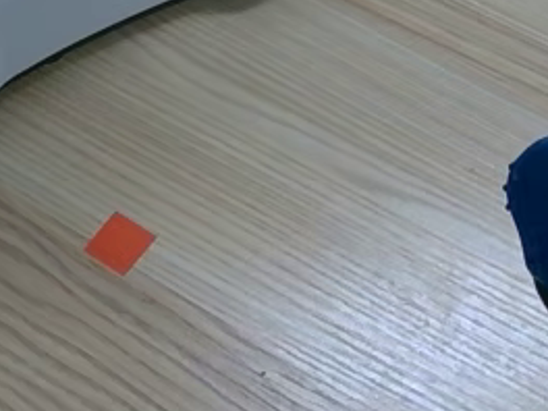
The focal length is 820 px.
### How far are the orange-red tape square at [123, 243] and the spot at pixel [486, 162] from each other, in meters? Format: JSON
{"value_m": 0.153}

### Length of the straight line joining the light wooden counter at [412, 376] and the spot at pixel [200, 202], in meters? Format: JSON
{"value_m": 0.101}

### From this vantage point, how far off is the spot at pixel [229, 322], in meters? Format: JSON
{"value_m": 0.295}

